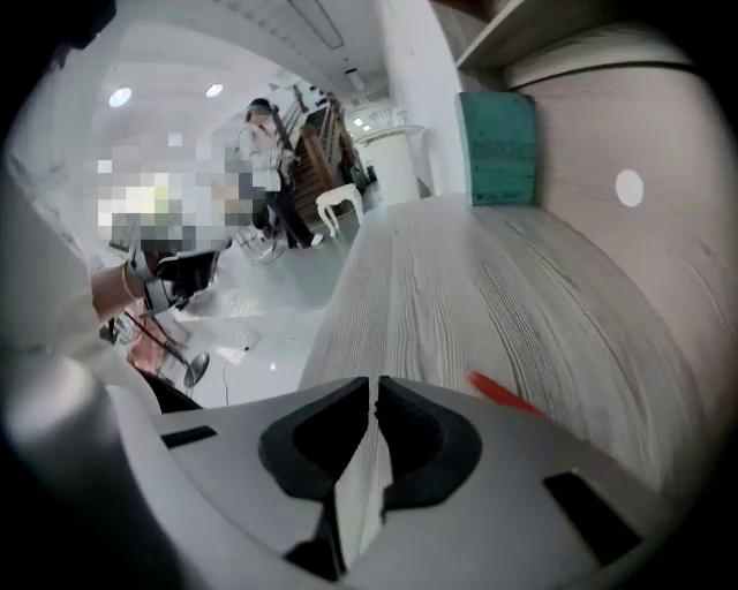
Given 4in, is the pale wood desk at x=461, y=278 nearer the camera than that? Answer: no
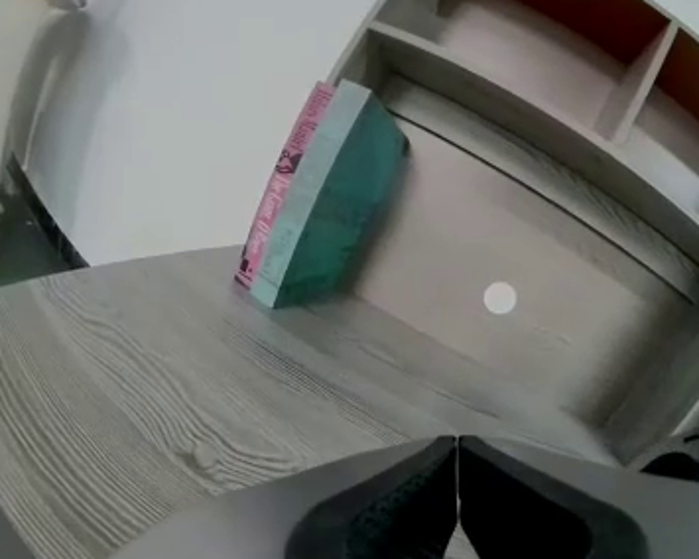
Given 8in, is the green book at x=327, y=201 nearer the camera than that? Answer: no
